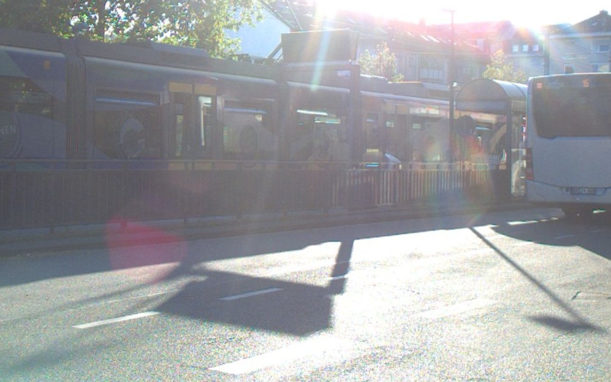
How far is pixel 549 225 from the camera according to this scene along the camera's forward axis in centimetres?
2041

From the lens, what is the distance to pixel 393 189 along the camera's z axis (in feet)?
70.1

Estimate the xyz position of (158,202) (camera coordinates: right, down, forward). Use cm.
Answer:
(-222, 17, 1488)

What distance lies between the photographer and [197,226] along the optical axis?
50.8 feet

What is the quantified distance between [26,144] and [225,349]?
31.9ft

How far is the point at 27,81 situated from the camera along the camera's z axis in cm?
1599

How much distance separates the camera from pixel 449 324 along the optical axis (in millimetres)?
8698

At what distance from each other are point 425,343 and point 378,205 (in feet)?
43.0

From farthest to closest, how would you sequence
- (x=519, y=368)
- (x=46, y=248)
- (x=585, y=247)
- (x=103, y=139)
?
(x=103, y=139)
(x=585, y=247)
(x=46, y=248)
(x=519, y=368)

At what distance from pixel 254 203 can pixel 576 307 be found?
792 centimetres

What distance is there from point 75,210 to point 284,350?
680cm

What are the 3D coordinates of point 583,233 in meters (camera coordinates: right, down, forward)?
(5.09, 0.73, 18.85)

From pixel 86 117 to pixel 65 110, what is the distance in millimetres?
635

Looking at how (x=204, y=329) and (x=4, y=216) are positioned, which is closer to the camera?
(x=204, y=329)

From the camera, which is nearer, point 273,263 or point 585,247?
point 273,263

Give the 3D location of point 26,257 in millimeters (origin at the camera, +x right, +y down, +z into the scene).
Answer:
(-3405, 779, 11905)

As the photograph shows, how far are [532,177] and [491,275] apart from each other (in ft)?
32.8

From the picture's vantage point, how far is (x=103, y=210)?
1394 centimetres

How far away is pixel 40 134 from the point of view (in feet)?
53.2

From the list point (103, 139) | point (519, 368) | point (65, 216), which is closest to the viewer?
point (519, 368)

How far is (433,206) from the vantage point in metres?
22.8

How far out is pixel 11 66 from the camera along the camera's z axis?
15.7 m

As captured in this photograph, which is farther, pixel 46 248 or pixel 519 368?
pixel 46 248
